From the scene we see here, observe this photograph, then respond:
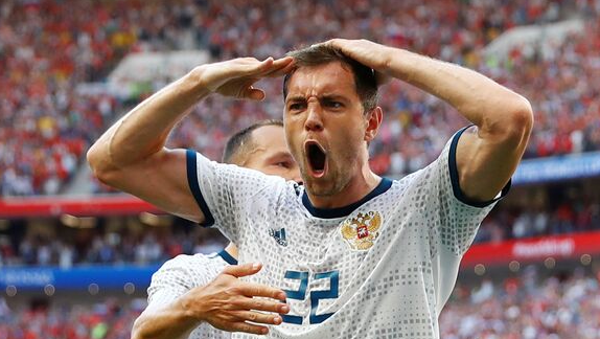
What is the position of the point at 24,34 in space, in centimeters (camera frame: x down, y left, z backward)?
(-466, 948, -3869)

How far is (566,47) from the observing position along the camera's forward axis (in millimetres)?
28158

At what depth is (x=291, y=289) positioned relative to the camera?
3.62m

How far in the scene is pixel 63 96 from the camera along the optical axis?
113 ft

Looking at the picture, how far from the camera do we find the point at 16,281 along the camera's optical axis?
106 feet

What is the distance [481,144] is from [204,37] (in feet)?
114

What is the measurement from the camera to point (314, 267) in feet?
11.9

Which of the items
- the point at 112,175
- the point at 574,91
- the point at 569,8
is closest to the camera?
the point at 112,175

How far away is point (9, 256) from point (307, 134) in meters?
31.0

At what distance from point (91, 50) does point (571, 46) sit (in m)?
16.9

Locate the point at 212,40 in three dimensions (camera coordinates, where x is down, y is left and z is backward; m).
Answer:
(-4.24, 2.87, -36.95)

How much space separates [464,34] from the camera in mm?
32242

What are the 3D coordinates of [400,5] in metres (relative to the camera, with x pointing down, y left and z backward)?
(-5.19, -3.20, -35.62)

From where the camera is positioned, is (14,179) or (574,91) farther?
(14,179)

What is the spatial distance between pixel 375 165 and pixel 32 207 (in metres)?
11.1

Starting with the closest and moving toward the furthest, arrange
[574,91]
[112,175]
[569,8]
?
1. [112,175]
2. [574,91]
3. [569,8]

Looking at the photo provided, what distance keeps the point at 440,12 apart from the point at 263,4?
25.4 ft

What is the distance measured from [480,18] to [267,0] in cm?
922

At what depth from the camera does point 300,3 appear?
125ft

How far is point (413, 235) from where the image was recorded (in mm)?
3592

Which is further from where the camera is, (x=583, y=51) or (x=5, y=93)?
(x=5, y=93)

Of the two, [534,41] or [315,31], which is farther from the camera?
[315,31]

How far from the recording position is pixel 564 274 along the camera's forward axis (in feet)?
90.9
